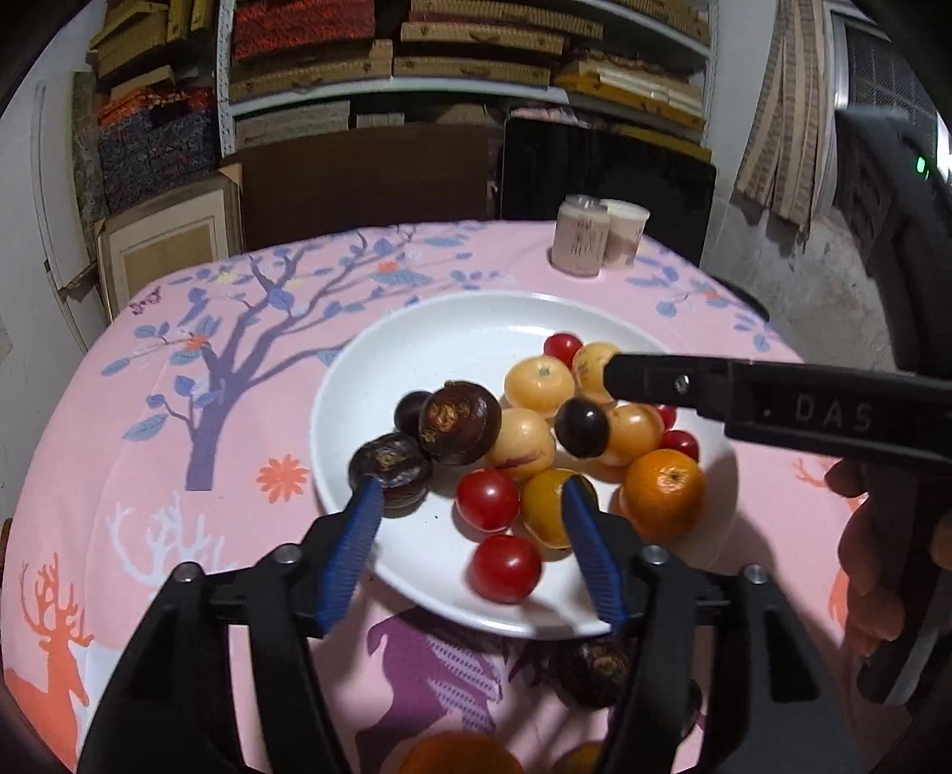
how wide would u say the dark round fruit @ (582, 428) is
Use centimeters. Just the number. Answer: 2.8
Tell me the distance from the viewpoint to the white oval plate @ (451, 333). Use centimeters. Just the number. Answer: 27.9
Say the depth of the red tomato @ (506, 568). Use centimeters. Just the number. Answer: 13.6
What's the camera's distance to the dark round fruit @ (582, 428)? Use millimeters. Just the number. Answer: 170
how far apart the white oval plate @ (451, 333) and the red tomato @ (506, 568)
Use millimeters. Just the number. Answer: 187
